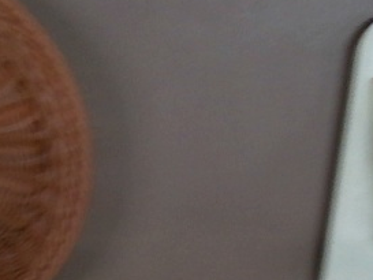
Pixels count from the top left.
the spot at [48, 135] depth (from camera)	0.392 m
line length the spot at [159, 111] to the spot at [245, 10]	0.101 m
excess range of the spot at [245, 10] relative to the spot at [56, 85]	0.065 m
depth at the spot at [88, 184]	0.391 m
